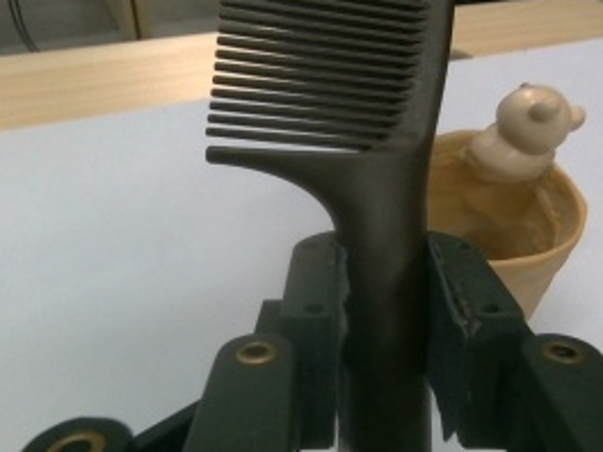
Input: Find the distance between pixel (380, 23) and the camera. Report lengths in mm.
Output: ~84 millimeters
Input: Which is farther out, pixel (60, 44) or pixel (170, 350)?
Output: pixel (60, 44)
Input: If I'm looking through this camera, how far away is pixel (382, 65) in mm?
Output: ~84 millimeters
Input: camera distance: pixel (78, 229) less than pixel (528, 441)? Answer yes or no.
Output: no
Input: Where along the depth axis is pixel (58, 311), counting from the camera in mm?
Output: ~213 millimeters
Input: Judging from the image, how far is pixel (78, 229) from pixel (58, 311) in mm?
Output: ~43 millimeters
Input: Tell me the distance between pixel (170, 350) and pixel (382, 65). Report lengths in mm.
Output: ~160 millimeters
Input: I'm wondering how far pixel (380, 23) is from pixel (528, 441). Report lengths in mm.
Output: ~68 millimeters
